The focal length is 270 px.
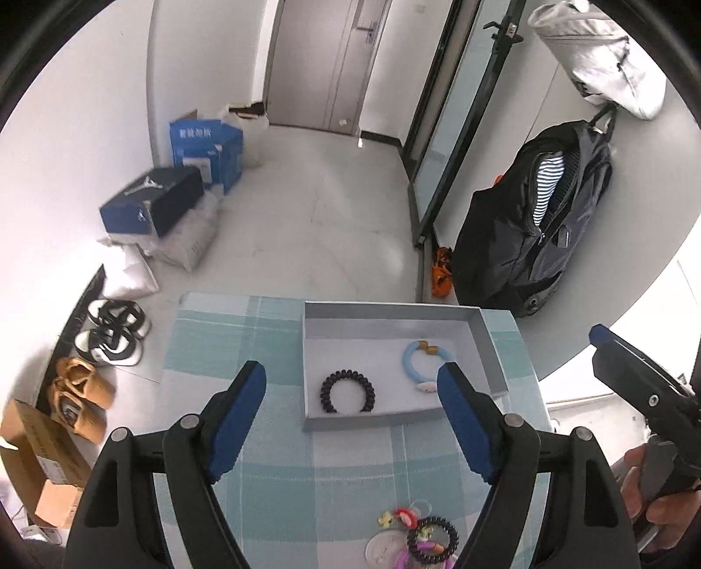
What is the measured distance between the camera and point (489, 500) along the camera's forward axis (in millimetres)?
44

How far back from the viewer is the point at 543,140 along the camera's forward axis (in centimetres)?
33.8

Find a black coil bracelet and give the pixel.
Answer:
(347, 391)

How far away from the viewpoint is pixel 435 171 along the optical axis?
1.062 meters

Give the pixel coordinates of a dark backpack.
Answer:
(535, 219)

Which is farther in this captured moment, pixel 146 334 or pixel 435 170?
pixel 435 170

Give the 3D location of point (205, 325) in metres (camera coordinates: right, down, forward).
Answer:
(-0.149, 0.028, 0.250)

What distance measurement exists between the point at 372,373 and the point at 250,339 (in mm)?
124

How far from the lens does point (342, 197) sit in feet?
4.193

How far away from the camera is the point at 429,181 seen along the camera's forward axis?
44.16 inches

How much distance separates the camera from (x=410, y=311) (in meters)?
0.250

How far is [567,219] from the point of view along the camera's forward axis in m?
0.325

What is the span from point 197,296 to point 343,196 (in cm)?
114.7

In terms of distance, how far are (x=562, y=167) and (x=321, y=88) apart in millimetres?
2102

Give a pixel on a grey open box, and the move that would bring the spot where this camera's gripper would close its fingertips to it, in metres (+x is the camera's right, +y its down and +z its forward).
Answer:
[491,346], offset (0.138, 0.012, 0.105)

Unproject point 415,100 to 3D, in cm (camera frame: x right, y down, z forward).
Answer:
(52.0, -158.5, 169.2)

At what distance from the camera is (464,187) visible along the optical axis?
0.844m

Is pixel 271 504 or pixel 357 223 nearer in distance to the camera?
pixel 271 504

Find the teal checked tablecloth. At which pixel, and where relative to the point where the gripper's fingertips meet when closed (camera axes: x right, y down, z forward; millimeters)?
(281, 482), offset (-56, 115, 48)

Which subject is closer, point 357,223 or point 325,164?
point 357,223

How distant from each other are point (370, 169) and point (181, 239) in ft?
4.141
